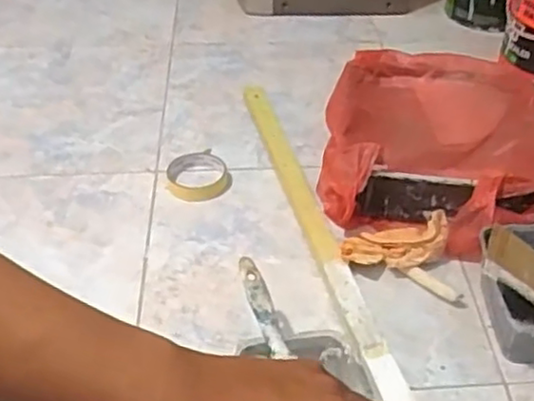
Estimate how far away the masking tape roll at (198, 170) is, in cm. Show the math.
Endpoints: (165, 176), (231, 176)
Real span ≈ 9.4 cm
Span in the image = 231 − 165 = 66 px
Focal length ≈ 670 px
Depth = focal length × real span ÷ span in the image = 670 × 9.4 ÷ 66 = 95.4 cm
